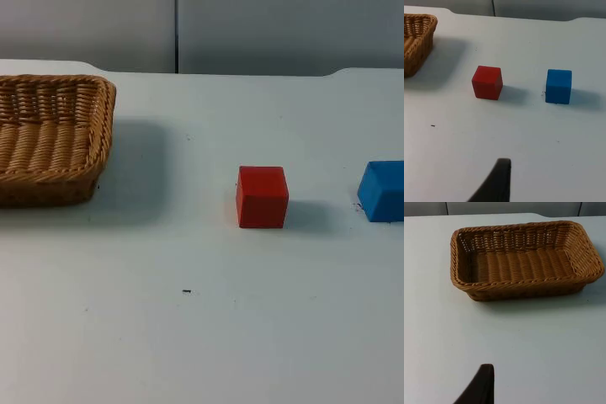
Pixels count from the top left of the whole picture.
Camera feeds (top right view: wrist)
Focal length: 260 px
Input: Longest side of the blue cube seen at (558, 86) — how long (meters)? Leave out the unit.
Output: 0.069
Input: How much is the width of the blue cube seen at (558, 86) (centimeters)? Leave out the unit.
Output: 4.8
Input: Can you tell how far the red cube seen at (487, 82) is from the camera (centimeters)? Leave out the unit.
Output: 51.1
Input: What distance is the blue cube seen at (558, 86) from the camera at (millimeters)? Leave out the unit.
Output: 495
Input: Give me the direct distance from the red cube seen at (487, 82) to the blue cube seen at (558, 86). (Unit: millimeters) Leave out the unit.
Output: 142
